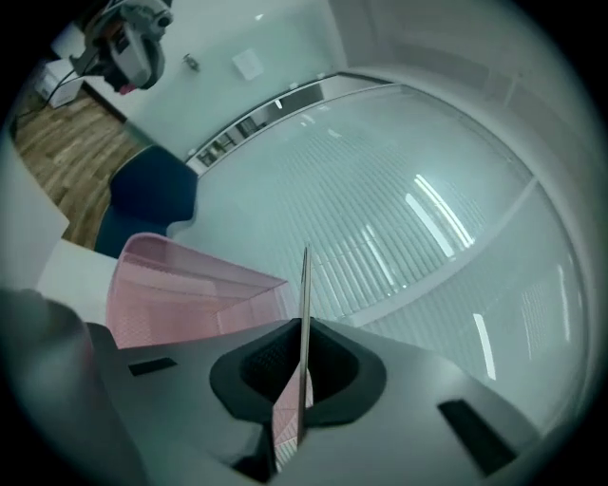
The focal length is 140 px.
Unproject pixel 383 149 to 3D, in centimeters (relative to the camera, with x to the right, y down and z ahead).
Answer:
(32.0, -37.5, 47.6)

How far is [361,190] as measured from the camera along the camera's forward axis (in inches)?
17.29

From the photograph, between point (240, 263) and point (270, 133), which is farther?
point (270, 133)

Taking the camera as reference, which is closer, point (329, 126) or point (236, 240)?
point (236, 240)

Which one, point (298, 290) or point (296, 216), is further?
point (296, 216)

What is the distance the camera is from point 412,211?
0.365 meters

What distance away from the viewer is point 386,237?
36.5 centimetres

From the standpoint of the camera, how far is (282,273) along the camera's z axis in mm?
420

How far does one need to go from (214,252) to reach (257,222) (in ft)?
0.764

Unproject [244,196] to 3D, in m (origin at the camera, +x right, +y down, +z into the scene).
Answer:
(-0.266, -0.208, 0.601)

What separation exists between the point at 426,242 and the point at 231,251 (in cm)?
64.0

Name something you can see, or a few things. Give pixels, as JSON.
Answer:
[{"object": "notebook", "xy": [305, 304]}]

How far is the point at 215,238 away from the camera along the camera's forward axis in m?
0.566

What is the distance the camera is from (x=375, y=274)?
34.2cm

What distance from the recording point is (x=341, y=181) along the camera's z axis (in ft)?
1.555

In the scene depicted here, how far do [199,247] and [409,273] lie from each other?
0.799 m

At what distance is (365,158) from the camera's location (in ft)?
1.582

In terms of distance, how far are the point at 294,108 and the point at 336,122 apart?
511mm
